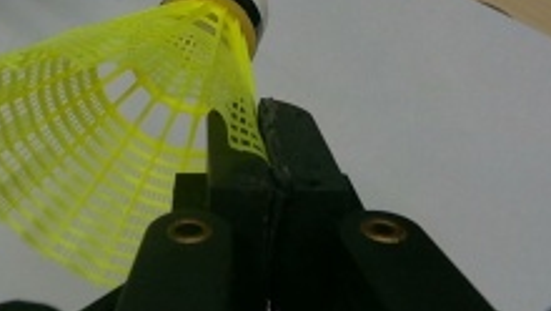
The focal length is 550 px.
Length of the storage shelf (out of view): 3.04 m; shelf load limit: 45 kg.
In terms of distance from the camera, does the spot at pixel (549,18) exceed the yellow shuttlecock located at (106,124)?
Yes.
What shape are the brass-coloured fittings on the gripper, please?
They are round rings, each with a hole in the middle.
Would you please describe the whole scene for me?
A dark two-jawed gripper reaches up from the bottom of the view and meets the skirt of a bright yellow shuttlecock. The shuttlecock lies to the left, with its skirt spreading toward the lower left. Behind them is a plain, pale grey surface.
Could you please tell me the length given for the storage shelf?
The length given for the storage shelf is 3.04 m.
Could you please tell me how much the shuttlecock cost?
I'm sorry, but the photo doesn't show what the shuttlecock cost, so I can't tell.
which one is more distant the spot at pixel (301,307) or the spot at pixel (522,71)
The spot at pixel (522,71).
